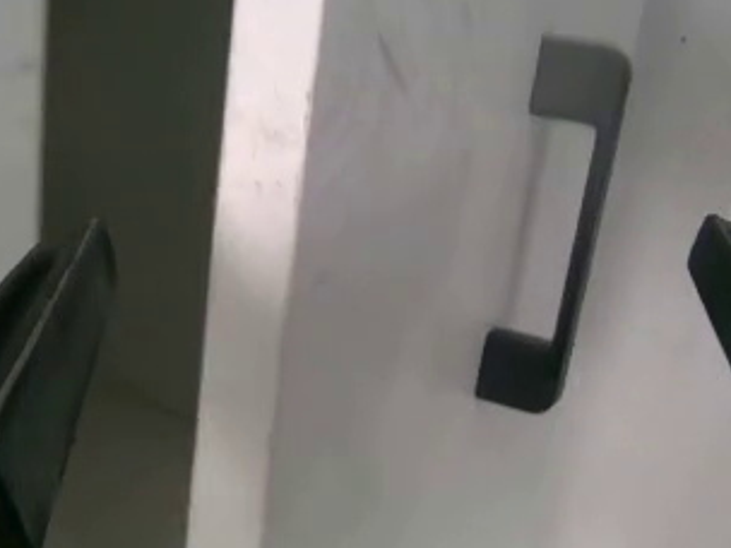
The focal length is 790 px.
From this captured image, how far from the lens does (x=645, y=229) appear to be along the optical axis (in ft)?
1.971

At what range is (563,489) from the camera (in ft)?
2.154

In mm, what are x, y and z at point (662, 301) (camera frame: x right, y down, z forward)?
(226, 21, 601)

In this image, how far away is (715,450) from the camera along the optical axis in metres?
0.594

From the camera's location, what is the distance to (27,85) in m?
0.153

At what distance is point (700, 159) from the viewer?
0.576m

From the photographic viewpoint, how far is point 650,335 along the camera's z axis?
607 millimetres

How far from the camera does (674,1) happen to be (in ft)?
1.882

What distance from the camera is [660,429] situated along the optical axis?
0.612 metres

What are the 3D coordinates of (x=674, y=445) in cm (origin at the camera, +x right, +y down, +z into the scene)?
(23.9, 13.4, 60.8)

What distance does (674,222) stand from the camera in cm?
59.0
